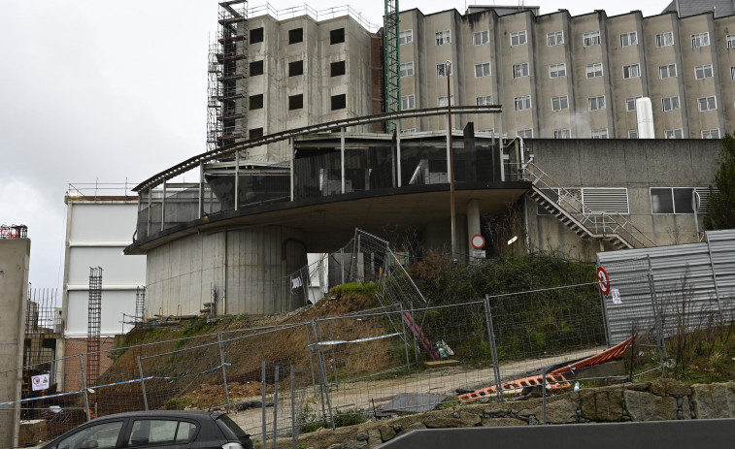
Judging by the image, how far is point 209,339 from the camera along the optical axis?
29.8 metres

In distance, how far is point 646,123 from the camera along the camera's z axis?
40219 mm

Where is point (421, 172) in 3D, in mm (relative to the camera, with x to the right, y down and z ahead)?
(2149, -2073, 29812)

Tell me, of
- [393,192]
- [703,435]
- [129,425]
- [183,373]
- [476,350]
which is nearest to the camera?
[703,435]

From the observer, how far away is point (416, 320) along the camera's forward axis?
707 inches

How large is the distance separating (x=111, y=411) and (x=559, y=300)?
13311 millimetres

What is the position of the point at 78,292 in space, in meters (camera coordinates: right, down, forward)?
(-26.04, 6.12, 67.88)

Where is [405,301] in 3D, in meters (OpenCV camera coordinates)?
(1.12, 2.27, 22.31)

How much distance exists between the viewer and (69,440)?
34.6ft

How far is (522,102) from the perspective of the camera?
6281 centimetres

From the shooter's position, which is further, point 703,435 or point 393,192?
point 393,192

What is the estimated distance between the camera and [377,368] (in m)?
16.8

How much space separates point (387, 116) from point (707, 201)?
42.8ft

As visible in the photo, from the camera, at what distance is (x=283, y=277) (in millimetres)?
33094

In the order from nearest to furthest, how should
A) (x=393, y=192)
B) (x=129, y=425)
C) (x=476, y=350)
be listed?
(x=129, y=425) → (x=476, y=350) → (x=393, y=192)

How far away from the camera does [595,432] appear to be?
891cm

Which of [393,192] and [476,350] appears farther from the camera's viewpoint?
[393,192]

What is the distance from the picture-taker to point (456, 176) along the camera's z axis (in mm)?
29469

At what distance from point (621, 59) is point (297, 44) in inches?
1068

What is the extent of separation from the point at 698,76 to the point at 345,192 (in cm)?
4415

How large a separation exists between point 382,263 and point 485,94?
40200 mm

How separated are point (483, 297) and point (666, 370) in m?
10.7

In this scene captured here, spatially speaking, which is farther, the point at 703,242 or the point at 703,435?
the point at 703,242
